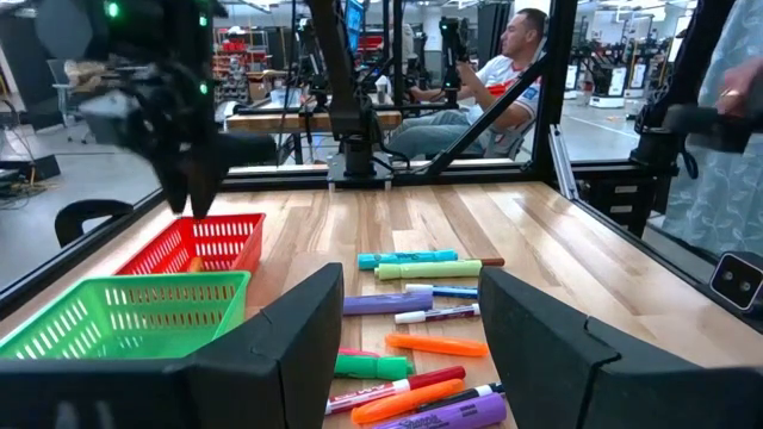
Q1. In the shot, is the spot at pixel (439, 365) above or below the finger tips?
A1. Below.

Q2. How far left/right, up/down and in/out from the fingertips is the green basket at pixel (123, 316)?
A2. Left by 253 millimeters / down by 151 millimeters / forward by 206 millimeters.

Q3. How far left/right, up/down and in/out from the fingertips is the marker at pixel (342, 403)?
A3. Left by 41 millimeters / down by 167 millimeters / forward by 121 millimeters.

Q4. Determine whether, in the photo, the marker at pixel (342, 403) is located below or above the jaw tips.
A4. Below.

